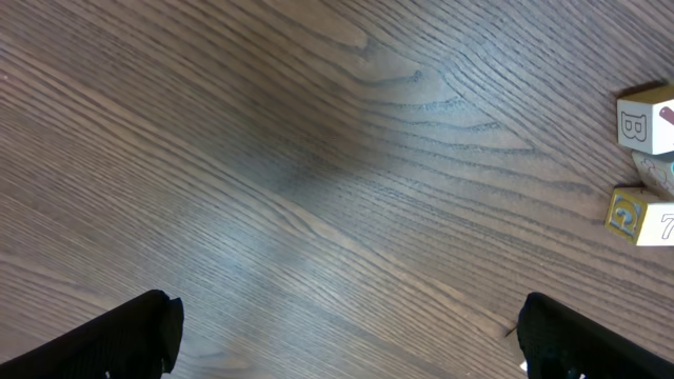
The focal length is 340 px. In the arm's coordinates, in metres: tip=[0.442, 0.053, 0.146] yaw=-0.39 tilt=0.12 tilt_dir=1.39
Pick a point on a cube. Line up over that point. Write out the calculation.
Cube: pixel (645, 106)
Spot straight below the gripper: (342, 165)
Offset right in the image ≈ 0.173 m
Offset up in the image ≈ 0.045 m
Image right, in the arm's axes = (cos(yaw), sin(yaw)) = (cos(-0.39), sin(-0.39)) = (0.925, -0.380)
Image up, in the arm's axes = (-sin(yaw), cos(yaw)) = (0.380, 0.925)
Move = offset right × image right + offset up × image up = 0.173 × (0.925, -0.380) + 0.045 × (0.380, 0.925) = (0.177, -0.024) m
Target = tip + move = (0.442, 0.053) + (0.177, -0.024) = (0.619, 0.029) m
Distance to move = √(0.177² + (-0.024)²) = 0.179 m
Lined up before moving (within 0.02 m)? 0.179 ≥ 0.02, so no
